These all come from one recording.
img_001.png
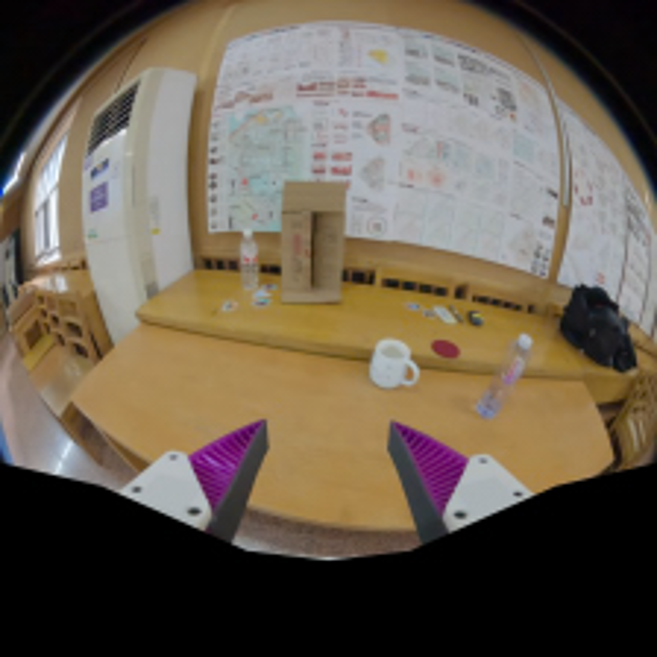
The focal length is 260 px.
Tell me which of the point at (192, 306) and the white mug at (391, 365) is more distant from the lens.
point at (192, 306)

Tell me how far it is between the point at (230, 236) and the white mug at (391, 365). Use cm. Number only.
96.3

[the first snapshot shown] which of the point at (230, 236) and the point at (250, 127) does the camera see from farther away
point at (230, 236)

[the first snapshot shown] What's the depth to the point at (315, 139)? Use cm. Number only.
81.5

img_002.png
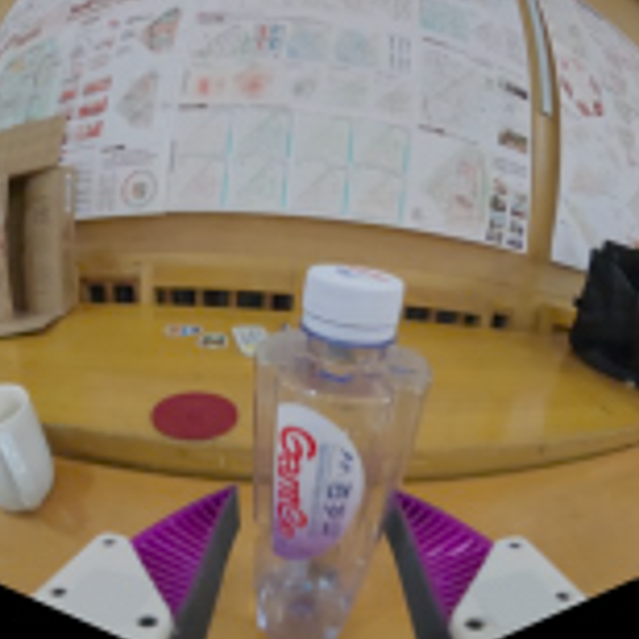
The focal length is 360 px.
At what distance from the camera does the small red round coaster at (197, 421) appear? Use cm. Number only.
33.2

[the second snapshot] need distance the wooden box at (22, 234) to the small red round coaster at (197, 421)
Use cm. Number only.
58.7

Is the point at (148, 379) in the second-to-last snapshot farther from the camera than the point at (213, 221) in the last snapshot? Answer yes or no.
No.

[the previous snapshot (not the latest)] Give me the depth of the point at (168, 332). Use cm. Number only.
76.2

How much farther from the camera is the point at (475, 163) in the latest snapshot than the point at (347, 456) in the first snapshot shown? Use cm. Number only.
25.8

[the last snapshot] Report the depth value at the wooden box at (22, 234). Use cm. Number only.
52.7

